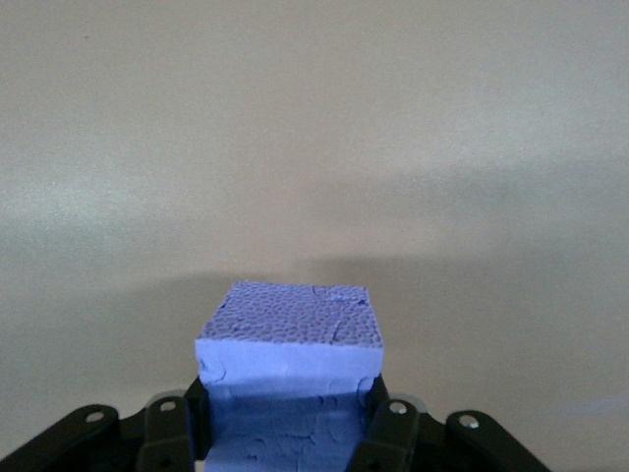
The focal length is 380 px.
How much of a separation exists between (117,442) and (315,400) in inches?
2.28

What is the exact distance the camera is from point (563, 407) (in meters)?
0.29

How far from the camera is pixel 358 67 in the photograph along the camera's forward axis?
0.815ft

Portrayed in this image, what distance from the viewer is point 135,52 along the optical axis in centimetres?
23.8

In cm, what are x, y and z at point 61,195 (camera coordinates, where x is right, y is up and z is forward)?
(-16.6, 2.9, 24.4)

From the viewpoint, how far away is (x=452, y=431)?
0.346 ft

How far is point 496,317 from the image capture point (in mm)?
275

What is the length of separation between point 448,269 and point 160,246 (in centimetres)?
19.8

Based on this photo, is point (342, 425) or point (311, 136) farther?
point (311, 136)

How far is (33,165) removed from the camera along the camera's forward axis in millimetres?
241

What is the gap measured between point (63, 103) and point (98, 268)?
10.7cm

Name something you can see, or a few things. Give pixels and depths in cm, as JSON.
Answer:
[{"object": "purple block", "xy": [288, 340], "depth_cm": 12.1}]

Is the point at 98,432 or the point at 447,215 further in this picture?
the point at 447,215

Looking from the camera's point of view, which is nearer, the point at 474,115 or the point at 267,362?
the point at 267,362

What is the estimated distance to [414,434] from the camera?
0.10m

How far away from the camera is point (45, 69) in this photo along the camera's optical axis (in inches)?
9.26

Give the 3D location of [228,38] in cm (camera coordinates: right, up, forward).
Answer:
(-5.7, 12.8, 24.1)

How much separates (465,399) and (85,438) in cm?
25.8
